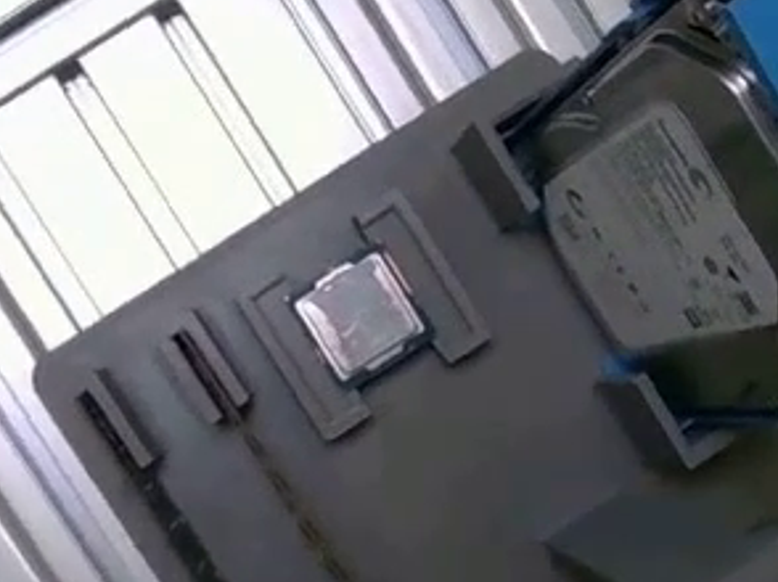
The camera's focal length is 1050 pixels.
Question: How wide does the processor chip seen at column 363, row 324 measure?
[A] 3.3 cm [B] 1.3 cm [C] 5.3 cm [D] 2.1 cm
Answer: A

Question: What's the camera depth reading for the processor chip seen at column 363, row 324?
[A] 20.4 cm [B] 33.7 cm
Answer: B

